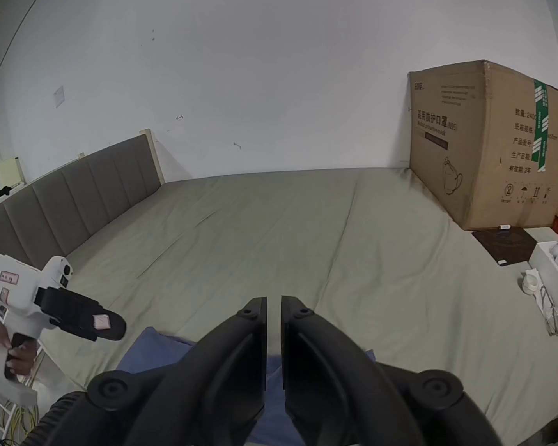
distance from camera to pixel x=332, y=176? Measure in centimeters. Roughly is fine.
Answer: About 101 centimeters.
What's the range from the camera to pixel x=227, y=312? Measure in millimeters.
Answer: About 422 millimeters.
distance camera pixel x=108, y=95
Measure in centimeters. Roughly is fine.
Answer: About 108 centimeters.
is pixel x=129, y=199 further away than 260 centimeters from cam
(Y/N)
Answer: N.
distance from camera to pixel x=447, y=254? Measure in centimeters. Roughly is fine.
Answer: About 46 centimeters.
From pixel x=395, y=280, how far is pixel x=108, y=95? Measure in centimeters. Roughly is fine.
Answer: About 189 centimeters.
